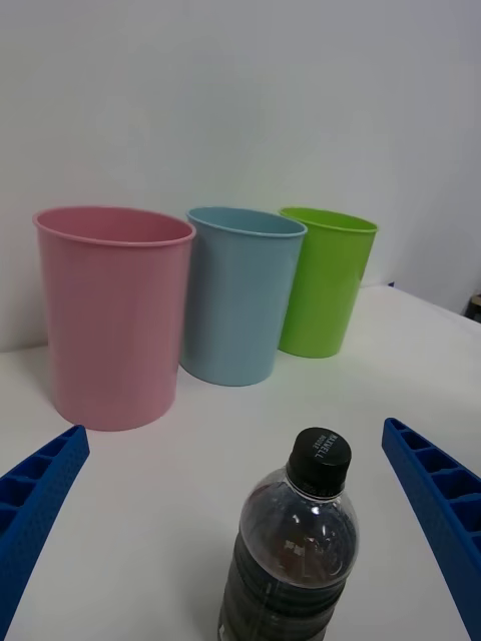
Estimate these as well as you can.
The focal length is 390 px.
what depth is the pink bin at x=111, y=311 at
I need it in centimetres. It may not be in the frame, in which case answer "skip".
Around 39.0 centimeters
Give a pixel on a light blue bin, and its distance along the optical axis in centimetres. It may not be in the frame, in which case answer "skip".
x=242, y=292, 50.4 centimeters
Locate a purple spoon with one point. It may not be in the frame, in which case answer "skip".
skip
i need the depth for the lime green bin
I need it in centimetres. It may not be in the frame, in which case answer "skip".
Around 61.7 centimeters
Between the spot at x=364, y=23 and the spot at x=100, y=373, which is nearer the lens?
The spot at x=100, y=373
